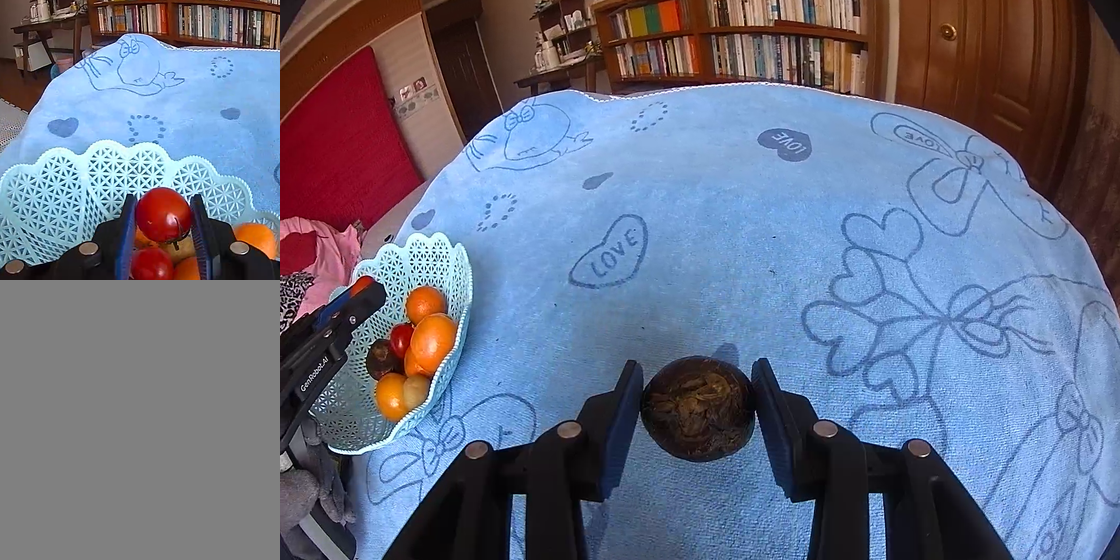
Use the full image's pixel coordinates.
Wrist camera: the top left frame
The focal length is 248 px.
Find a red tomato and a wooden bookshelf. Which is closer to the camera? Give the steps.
Red tomato: at (163, 213), depth ≈ 10.6 cm
Wooden bookshelf: at (197, 2), depth ≈ 133.4 cm
Depths: 10.6 < 133.4
Closer to the camera: red tomato
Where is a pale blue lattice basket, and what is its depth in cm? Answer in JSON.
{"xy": [52, 195], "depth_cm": 17.9}
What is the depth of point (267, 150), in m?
0.274
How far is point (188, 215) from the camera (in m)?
0.109
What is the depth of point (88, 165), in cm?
19.9
